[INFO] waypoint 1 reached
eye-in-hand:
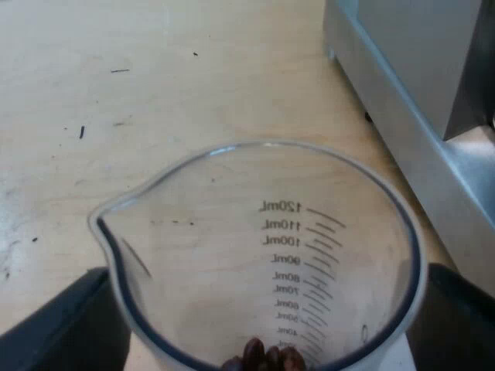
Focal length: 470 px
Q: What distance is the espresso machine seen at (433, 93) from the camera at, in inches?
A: Around 7.7 inches.
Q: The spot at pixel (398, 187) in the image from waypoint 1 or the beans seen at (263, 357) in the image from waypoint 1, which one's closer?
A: That's the beans seen at (263, 357) in the image from waypoint 1.
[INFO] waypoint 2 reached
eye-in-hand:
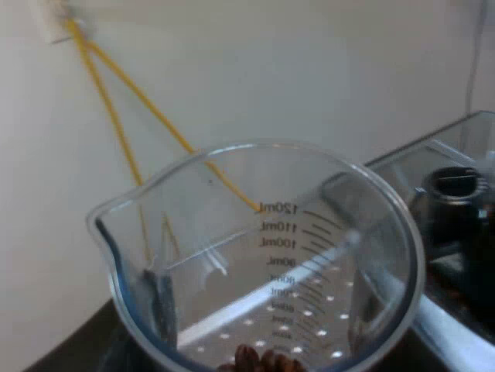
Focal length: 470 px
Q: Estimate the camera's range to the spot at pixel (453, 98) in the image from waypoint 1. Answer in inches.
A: Roughly 7.2 inches.
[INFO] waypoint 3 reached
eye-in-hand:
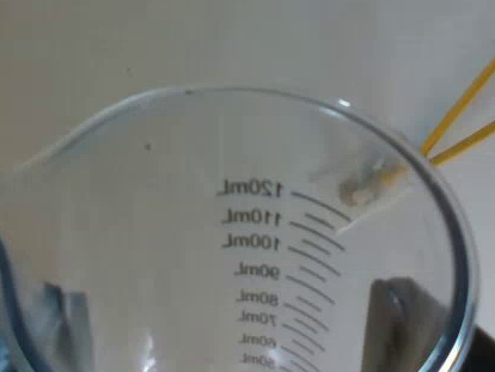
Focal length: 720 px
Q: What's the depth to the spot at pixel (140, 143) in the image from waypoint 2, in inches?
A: The camera is 38.1 inches from the spot at pixel (140, 143) in the image from waypoint 2.
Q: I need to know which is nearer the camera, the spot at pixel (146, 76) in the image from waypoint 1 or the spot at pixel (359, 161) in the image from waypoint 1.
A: The spot at pixel (359, 161) in the image from waypoint 1 is nearer the lens.
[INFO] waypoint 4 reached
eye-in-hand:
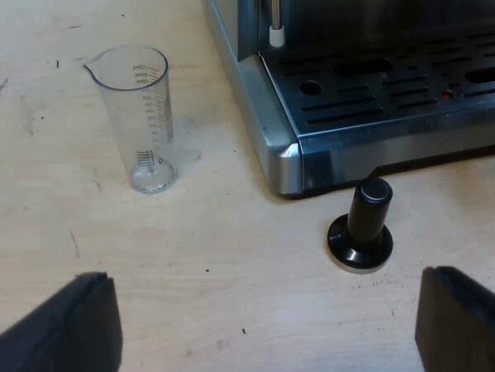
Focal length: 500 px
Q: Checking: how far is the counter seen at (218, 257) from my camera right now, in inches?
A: I'd estimate 15.1 inches.
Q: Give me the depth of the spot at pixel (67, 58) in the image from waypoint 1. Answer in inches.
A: About 13.8 inches from the camera.
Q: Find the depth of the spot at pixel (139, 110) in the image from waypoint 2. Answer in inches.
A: Depth: 37.9 inches.
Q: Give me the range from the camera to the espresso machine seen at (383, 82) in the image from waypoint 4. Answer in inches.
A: Roughly 17.0 inches.
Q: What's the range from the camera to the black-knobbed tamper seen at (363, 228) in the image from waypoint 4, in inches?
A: Roughly 13.9 inches from the viewpoint.
